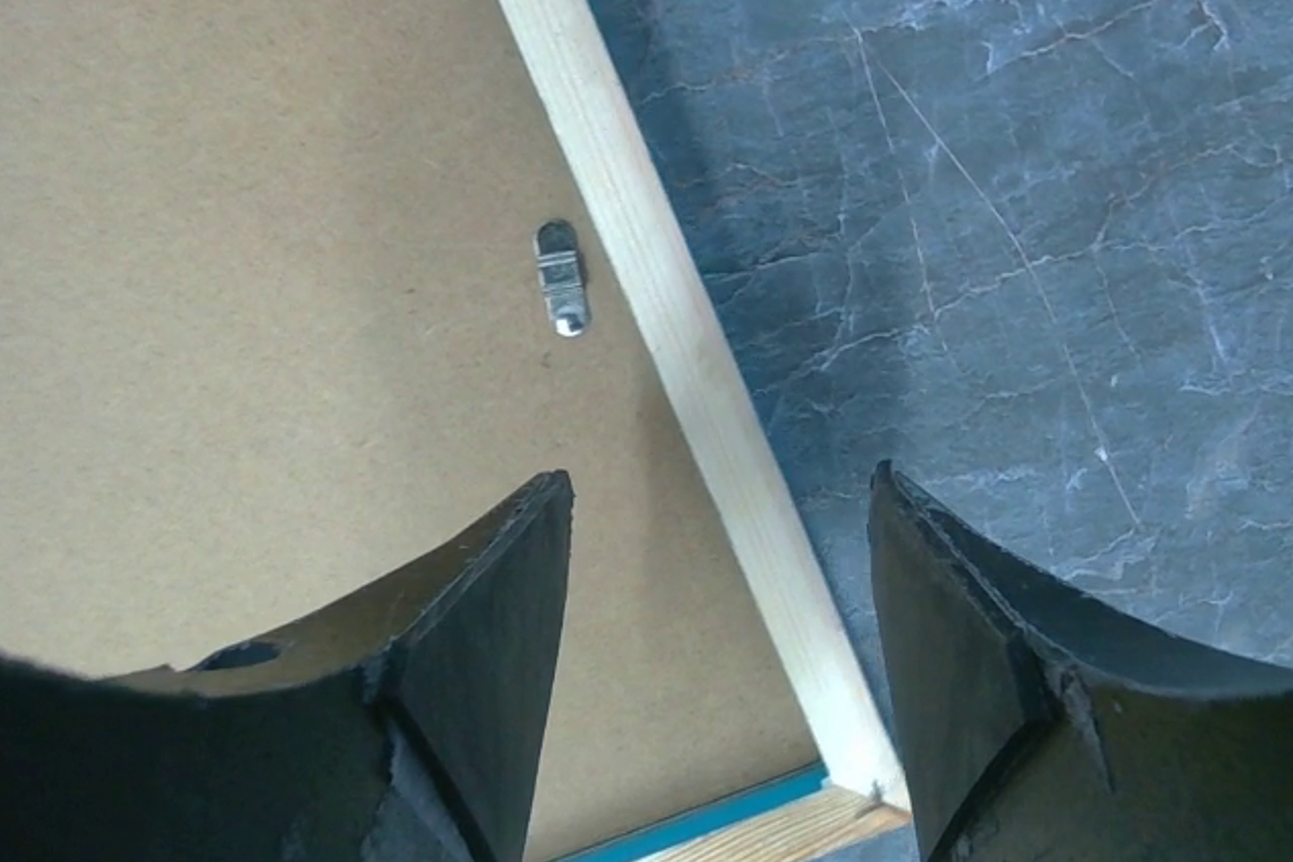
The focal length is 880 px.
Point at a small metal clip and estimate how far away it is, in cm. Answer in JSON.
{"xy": [555, 243], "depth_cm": 18.4}
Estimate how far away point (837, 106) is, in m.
0.182
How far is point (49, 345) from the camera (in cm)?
18.5
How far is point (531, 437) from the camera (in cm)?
19.2
